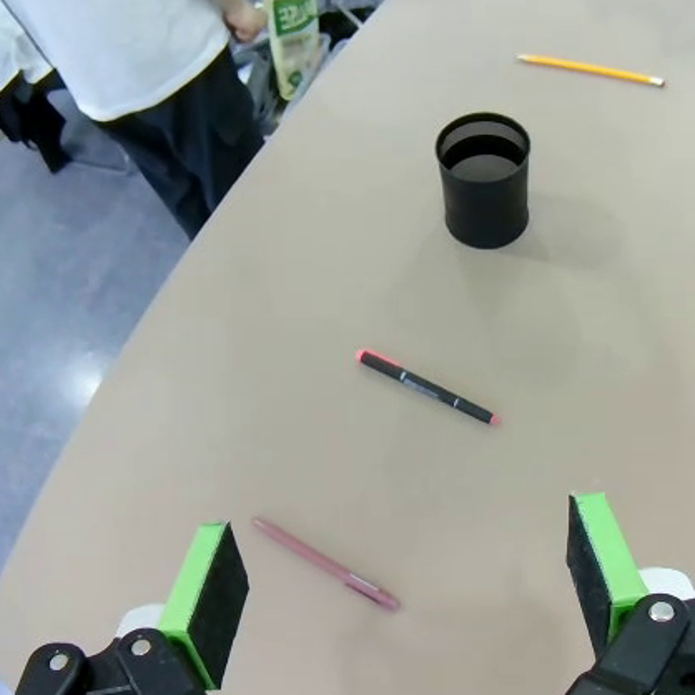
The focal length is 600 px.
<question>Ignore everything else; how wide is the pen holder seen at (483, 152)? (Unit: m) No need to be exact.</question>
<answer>Roughly 0.07 m.</answer>
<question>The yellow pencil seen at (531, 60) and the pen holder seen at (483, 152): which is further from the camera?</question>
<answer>The yellow pencil.</answer>
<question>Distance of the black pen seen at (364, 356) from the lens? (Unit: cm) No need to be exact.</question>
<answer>Roughly 53 cm.</answer>
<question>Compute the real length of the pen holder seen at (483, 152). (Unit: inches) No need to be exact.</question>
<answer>Roughly 5 in.</answer>
